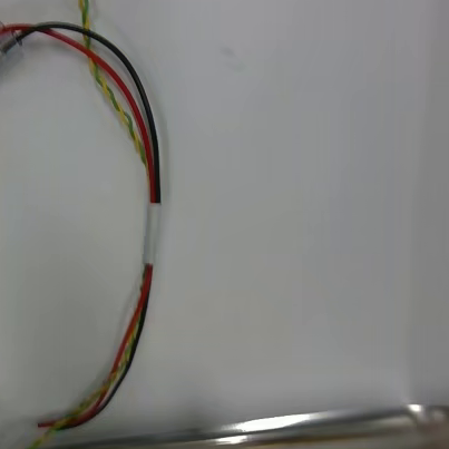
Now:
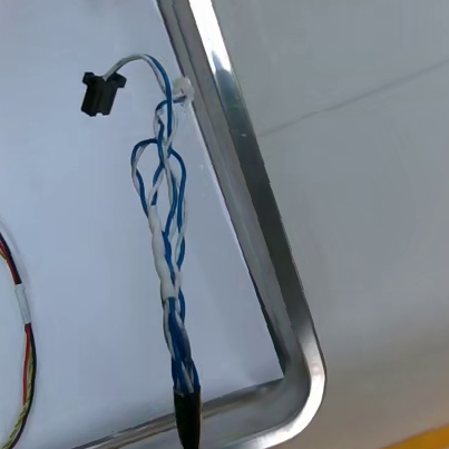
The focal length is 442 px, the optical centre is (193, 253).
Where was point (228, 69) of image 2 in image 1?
out of view
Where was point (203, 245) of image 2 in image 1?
[430, 214]
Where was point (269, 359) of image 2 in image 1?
[446, 380]
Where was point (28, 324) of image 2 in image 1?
[150, 266]
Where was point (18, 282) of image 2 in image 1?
[155, 200]
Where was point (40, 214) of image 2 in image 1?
[221, 103]
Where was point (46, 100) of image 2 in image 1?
out of view
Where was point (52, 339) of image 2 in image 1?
[179, 293]
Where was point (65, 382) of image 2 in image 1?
[177, 353]
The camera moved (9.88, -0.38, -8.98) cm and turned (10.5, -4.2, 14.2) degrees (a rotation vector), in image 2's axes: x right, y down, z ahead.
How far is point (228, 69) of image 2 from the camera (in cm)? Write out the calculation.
In image 1: out of view, so can't triangulate
Estimated depth ~ 21.9 cm
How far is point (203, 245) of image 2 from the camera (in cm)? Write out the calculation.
In image 1: (430, 214)
Lens distortion: small
With the camera's turn undone = (430, 214) rotated by (-10.5, 4.2, -14.2) degrees = (463, 232)
Shift in x = 463 - 203 = 260 px
Pixels from centre = 463 - 193 = 270 px
Depth = (focal length * move right - pixels from centre * move ahead) / shift = (442 * 9.88 - 270 * (-8.98)) / 260 = (4366.96 - (-2424.6)) / 260 = 6791.56 / 260 = 26.1 cm
